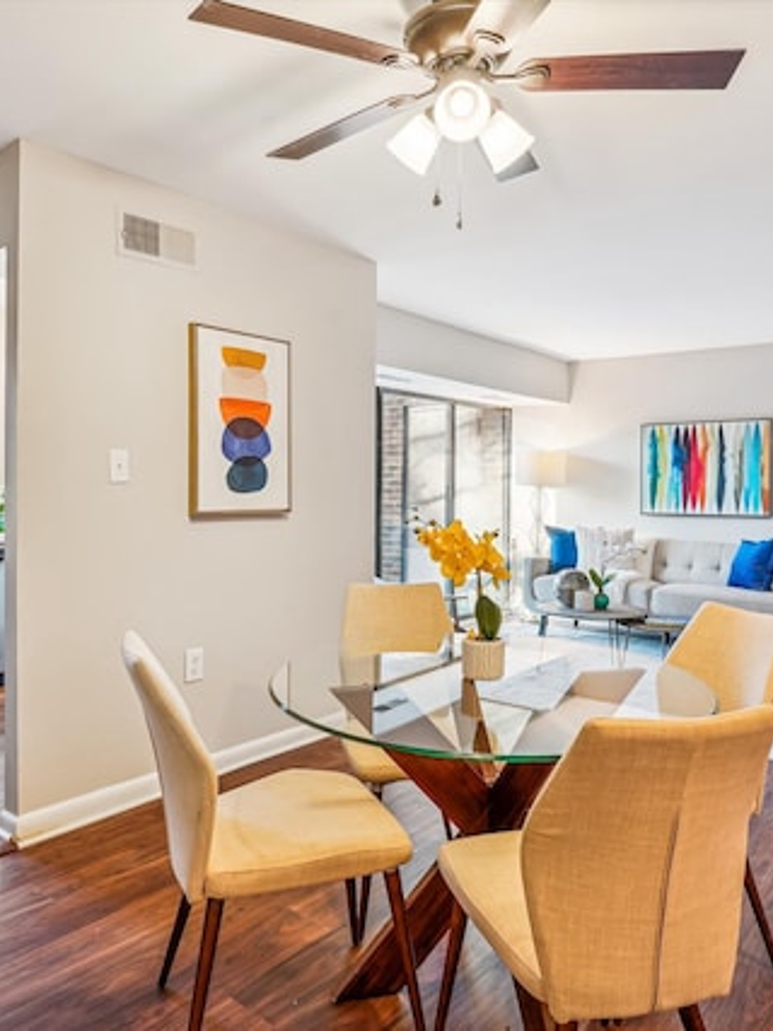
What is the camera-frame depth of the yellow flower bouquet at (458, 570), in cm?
215.8
